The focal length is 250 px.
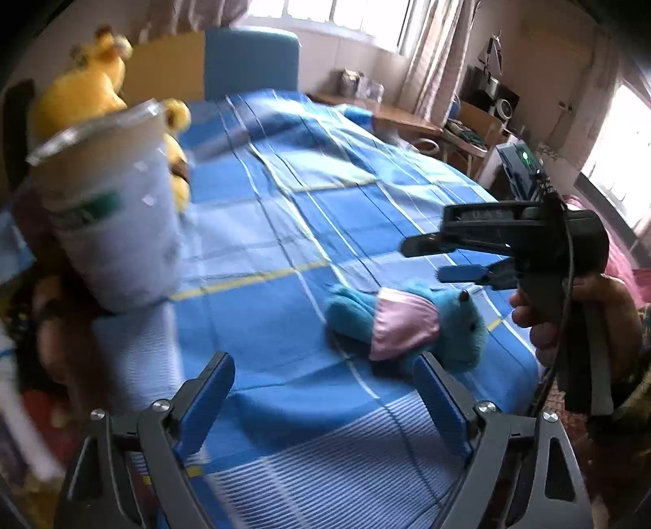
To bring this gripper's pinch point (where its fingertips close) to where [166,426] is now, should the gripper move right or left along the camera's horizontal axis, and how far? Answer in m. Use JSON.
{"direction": "left", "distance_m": 0.051}

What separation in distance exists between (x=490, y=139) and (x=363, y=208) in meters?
1.996

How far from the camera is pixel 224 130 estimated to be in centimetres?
48.6

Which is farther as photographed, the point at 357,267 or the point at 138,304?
the point at 357,267

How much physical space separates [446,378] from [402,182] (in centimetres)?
45.9

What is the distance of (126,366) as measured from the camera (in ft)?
0.496

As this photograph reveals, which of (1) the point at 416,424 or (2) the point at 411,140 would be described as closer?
(1) the point at 416,424

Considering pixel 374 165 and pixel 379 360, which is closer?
pixel 379 360

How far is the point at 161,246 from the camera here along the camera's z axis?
0.181 meters

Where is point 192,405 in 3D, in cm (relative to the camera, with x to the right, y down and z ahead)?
(-4.5, 4.1, 7.0)

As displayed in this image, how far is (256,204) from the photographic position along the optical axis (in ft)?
1.056

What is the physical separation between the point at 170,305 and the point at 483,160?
7.305 feet

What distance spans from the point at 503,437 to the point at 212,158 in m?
0.590

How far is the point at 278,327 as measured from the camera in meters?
0.212

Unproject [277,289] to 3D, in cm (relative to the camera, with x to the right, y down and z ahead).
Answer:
(-4.4, 0.5, 23.9)

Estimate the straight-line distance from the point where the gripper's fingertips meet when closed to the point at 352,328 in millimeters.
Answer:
80

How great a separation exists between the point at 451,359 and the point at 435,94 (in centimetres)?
168.2

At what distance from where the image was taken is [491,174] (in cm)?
173.3

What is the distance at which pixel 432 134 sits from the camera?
98.5cm

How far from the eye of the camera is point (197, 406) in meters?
0.072

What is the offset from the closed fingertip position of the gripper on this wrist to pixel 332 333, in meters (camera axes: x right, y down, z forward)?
(0.008, 0.008, 0.087)

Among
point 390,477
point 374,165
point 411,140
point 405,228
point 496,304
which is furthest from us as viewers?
point 411,140

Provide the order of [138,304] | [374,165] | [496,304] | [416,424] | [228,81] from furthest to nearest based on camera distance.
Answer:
[228,81] → [374,165] → [496,304] → [138,304] → [416,424]

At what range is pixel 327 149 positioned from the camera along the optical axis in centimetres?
47.1

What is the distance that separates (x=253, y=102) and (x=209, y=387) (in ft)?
2.358

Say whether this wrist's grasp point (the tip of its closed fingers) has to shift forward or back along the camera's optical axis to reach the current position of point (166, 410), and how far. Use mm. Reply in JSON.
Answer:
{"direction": "back", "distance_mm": 65}

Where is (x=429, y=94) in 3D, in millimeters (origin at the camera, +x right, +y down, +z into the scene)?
(661, -1187, 1119)
